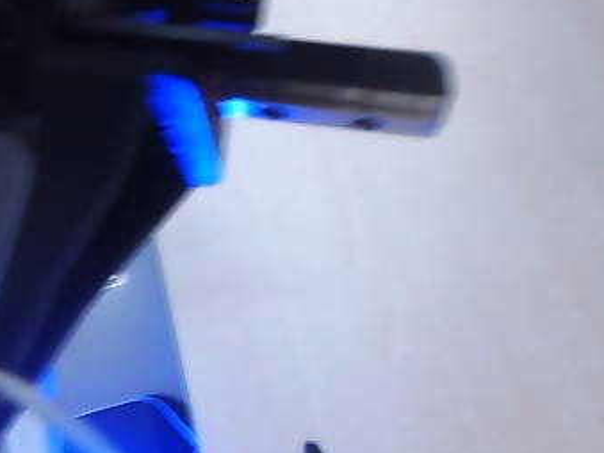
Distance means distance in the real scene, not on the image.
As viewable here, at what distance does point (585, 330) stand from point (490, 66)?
0.15 meters

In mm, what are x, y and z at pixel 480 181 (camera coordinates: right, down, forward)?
(93, -24, 434)

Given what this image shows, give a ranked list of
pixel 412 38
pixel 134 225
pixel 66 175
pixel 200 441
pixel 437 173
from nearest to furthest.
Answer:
pixel 66 175, pixel 134 225, pixel 200 441, pixel 437 173, pixel 412 38

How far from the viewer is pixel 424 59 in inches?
6.57

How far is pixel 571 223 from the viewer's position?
41.9 centimetres

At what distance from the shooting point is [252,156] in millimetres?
456

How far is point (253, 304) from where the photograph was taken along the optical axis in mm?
420

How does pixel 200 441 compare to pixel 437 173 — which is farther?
pixel 437 173

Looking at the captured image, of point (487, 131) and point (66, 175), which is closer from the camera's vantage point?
point (66, 175)

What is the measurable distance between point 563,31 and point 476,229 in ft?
0.44

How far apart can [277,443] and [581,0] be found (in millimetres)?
301

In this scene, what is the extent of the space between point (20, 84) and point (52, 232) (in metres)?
0.03

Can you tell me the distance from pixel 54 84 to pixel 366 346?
282mm

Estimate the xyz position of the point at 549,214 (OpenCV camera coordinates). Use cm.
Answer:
(12.4, -0.7, 42.2)

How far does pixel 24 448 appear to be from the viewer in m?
0.40

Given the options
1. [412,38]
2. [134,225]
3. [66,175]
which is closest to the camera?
[66,175]

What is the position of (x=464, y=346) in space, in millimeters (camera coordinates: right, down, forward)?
(76, 56, 399)

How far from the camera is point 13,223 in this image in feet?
0.49

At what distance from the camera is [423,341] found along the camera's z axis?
403 millimetres

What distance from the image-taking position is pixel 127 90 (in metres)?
0.15

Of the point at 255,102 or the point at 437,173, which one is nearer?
the point at 255,102

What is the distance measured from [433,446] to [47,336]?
10.19 inches

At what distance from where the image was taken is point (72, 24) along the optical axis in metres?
0.14
